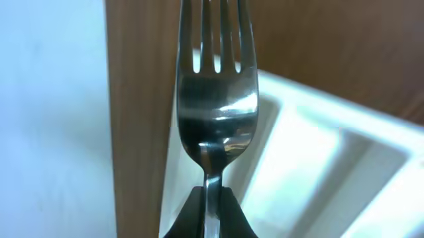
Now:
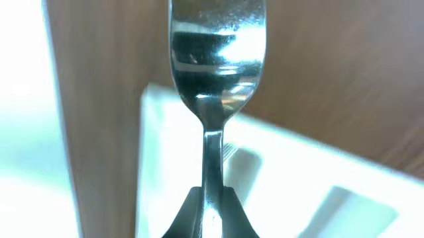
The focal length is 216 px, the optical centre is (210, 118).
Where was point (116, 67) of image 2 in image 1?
[152, 45]
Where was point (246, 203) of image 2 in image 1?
[259, 171]
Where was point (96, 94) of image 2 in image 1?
[135, 71]
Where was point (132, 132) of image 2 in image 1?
[163, 104]
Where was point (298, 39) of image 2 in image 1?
[307, 12]
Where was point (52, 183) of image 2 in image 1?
[93, 149]
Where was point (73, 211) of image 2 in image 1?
[108, 180]
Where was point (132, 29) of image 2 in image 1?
[167, 11]
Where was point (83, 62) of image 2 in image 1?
[126, 42]
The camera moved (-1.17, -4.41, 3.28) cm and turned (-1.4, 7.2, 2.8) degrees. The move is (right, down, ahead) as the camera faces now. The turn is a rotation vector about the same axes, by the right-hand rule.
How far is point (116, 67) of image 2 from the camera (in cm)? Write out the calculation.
Match in image 1: (152, 45)
Lens distortion: small
Corrected for the turn = (152, 45) rotated by (1.4, -7.2, -2.8) degrees = (117, 39)
Disparity in y = 39 - 67 = -28 px
Pixels from centre = 39 - 118 = -79 px
Depth = (focal length · move down - pixels from centre · move ahead) / disparity = (216 · (-4.41) - (-79) · 3.28) / (-28) = (-952.56 - (-259.12)) / (-28) = -693.44 / (-28) = 24.8 cm
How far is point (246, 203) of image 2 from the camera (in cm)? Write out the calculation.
Match in image 1: (259, 171)
Lens distortion: small
Corrected for the turn = (259, 171) rotated by (1.4, -7.2, -2.8) degrees = (233, 163)
Disparity in y = 163 - 203 = -40 px
Pixels from centre = 163 - 118 = 45 px
Depth = (focal length · move down - pixels from centre · move ahead) / disparity = (216 · (-4.41) - 45 · 3.28) / (-40) = (-952.56 - 147.6) / (-40) = -1100.16 / (-40) = 27.5 cm
